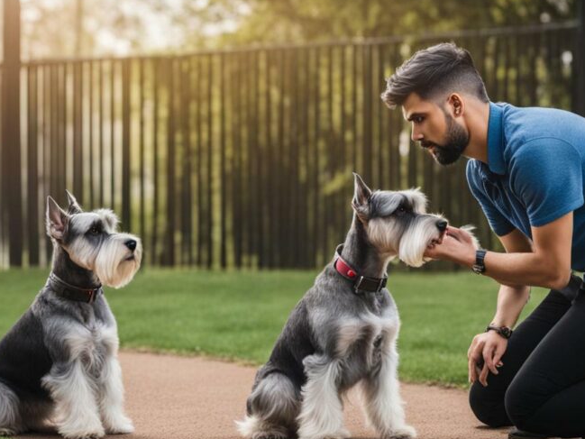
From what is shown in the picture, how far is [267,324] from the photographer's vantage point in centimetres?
1049

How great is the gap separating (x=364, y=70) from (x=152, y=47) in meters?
31.1

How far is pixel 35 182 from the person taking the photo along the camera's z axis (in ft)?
53.0

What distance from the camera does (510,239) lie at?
595 centimetres

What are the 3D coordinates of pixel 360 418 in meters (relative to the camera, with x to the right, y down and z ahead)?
(0.40, 1.18, 6.48)

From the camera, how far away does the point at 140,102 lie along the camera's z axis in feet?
51.8

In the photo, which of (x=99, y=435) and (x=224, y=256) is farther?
(x=224, y=256)

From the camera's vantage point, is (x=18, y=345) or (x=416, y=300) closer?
(x=18, y=345)

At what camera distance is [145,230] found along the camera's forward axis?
1595 cm

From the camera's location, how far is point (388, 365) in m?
5.68

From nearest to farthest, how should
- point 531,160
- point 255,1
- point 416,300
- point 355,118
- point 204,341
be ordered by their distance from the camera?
point 531,160, point 204,341, point 416,300, point 355,118, point 255,1

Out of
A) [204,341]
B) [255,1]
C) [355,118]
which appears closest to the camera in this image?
[204,341]

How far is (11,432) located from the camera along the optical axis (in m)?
5.79

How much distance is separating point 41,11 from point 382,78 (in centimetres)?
3706

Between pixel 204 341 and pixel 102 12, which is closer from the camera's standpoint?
pixel 204 341

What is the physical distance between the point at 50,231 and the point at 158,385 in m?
2.28

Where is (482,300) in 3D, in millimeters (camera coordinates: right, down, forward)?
(2057, 877, 11857)

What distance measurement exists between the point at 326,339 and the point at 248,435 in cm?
77

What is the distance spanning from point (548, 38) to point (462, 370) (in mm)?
6721

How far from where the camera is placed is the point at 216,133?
51.7ft

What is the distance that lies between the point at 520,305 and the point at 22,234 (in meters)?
11.5

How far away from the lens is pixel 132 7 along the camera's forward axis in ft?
153

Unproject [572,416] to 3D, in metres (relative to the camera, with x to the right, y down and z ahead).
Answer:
(1.34, 0.95, 5.25)
